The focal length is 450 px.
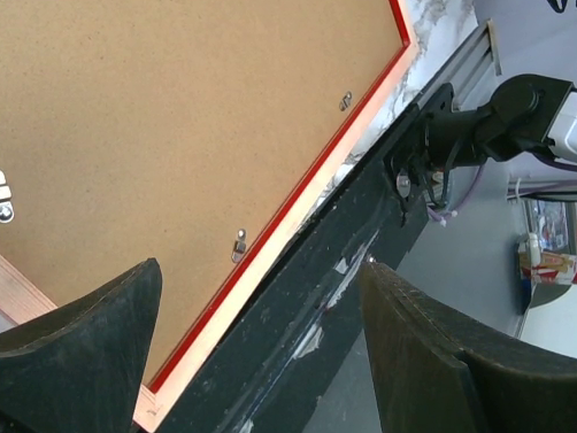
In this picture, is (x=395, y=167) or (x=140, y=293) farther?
(x=395, y=167)

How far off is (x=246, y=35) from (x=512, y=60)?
583 mm

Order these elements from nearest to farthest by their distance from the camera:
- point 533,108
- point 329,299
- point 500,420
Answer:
point 500,420 → point 329,299 → point 533,108

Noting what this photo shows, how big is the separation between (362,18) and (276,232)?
8.92 inches

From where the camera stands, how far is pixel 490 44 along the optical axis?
28.13 inches

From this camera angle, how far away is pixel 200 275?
10.69 inches

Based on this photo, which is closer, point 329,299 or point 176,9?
point 176,9

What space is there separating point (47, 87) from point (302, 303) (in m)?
0.24

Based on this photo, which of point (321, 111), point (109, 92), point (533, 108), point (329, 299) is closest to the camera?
point (109, 92)

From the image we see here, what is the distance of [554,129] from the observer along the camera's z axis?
1.376 ft

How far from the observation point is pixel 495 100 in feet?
1.49

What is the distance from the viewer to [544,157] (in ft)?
1.47

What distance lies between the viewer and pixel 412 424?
10.2 cm

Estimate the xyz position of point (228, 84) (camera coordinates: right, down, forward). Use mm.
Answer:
(-39, -84, 287)

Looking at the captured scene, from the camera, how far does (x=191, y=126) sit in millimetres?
265

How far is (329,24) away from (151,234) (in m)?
0.23

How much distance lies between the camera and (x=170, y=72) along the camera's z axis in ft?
0.83

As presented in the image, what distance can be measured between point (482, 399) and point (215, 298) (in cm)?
22.9

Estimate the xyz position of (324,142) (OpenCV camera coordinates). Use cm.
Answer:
(2.9, -6.0, 36.6)

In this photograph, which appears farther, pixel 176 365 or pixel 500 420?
pixel 176 365

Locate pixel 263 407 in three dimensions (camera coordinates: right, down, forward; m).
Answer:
(-0.018, 0.141, 0.331)

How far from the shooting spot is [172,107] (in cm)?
25.5

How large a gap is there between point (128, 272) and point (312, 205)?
8.62 inches
